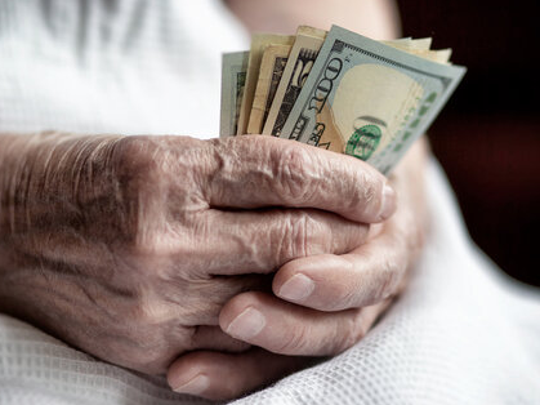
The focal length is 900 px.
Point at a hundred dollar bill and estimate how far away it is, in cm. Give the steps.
Pixel: (369, 98)
Edge pixels: (290, 112), (458, 83)
Apparent size = sqrt((458 - 290)^2 + (112 - 83)^2) = 170 px
Physical size ≈ 7.6 cm
Distance from the camera = focal length * physical size / apparent size = 900 * 7.6 / 170 = 40.2 cm
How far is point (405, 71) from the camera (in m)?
0.406
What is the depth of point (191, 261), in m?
0.358
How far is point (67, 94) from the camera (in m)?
0.481
